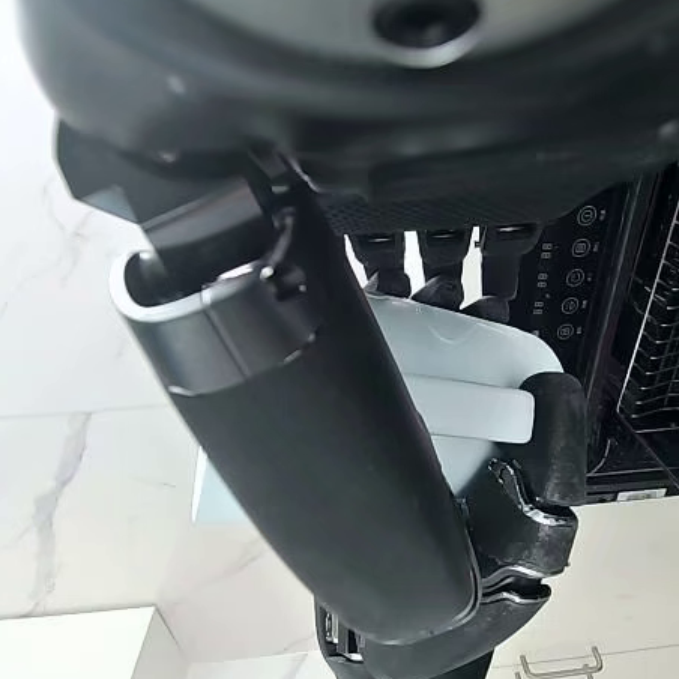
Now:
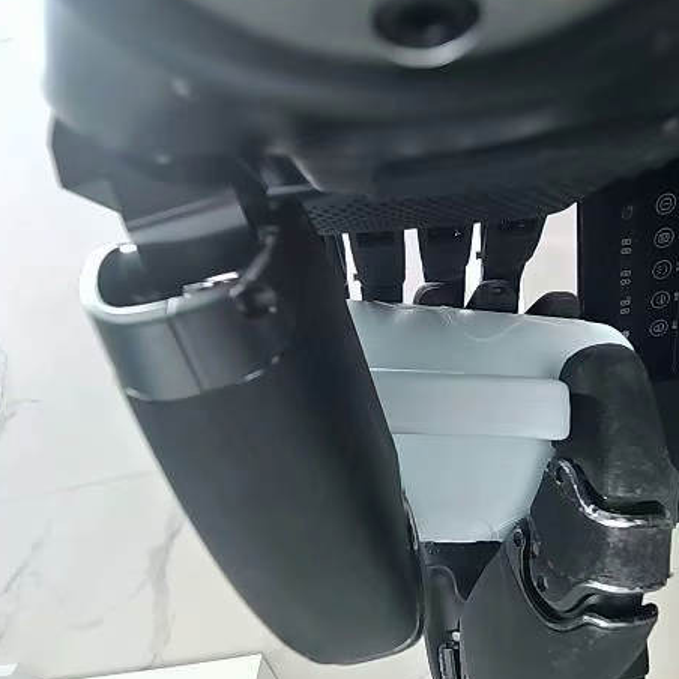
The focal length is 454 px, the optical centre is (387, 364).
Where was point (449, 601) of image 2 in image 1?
hidden
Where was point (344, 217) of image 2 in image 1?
on the gripper
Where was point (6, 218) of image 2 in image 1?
out of view
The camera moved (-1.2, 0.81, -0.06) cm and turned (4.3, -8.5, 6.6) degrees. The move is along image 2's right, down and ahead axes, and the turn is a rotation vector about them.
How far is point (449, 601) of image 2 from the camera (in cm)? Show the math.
In image 1: hidden, so can't triangulate
Estimated depth ≈ 16.6 cm
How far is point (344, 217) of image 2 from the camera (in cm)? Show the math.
In image 1: it moves with the camera, so can't triangulate
Estimated depth ≈ 7.8 cm
